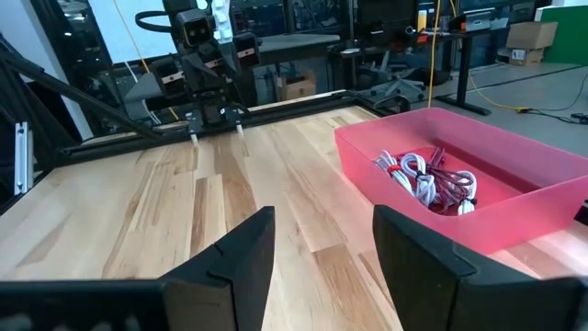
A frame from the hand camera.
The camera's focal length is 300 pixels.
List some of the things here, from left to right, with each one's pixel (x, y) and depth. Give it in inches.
black standing desk: [274, 50]; 42.6 in
cardboard box: [286, 88]; 130.3 in
white cable bundle: [385, 160]; 16.9 in
black computer monitor: [386, 22]; 89.5 in
office chair: [400, 72]; 145.9 in
white cable bundle: [424, 192]; 14.0 in
maroon cable bundle: [450, 186]; 13.9 in
white cable bundle: [467, 206]; 12.8 in
cardboard box: [522, 57]; 165.2 in
cardboard box: [525, 35]; 161.5 in
pink plastic bin: [528, 189]; 14.2 in

